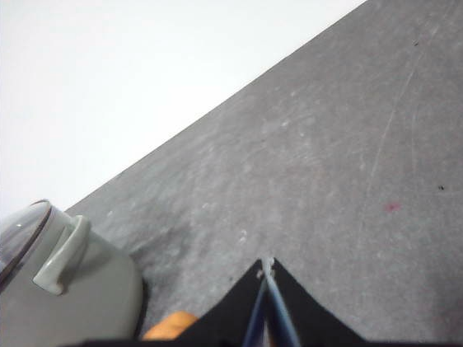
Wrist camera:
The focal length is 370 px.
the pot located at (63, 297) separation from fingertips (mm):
247
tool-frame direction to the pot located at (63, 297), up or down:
down
